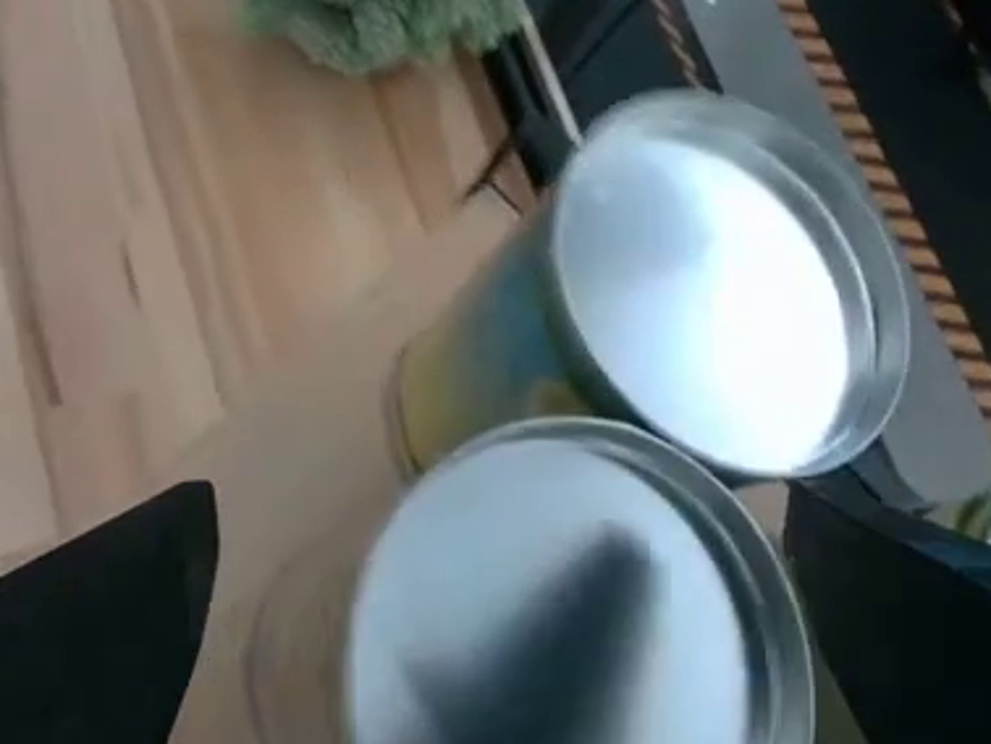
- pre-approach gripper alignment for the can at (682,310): Right by 2.9 centimeters and up by 1.7 centimeters.
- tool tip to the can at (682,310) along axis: 3.5 centimeters.
